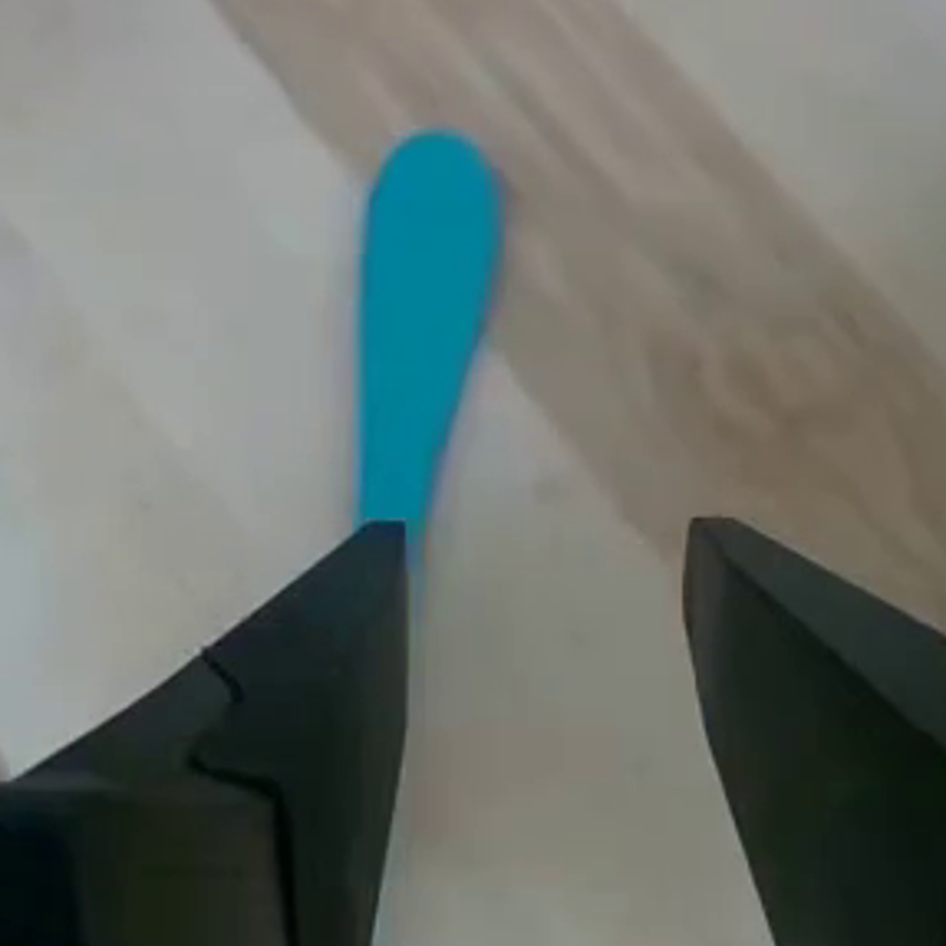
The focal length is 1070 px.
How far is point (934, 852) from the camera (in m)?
0.063
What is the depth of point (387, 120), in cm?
15.7
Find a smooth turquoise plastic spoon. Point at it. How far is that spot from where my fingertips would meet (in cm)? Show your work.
Where the fingertips would meet: at (564, 570), depth ≈ 11.0 cm
Smooth turquoise plastic spoon: at (416, 321), depth ≈ 15.1 cm
Ahead = object depth - fingertip depth = 15.1 - 11.0 = 4.1 cm
Right of the fingertips ≈ -1.7 cm
Down from the fingertips ≈ -2.8 cm
Total distance = sqrt(ahead^2 + right^2 + down^2) = sqrt(4.1^2 + (-1.7)^2 + (-2.8)^2) = 5.2 cm
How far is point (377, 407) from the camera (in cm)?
14.9
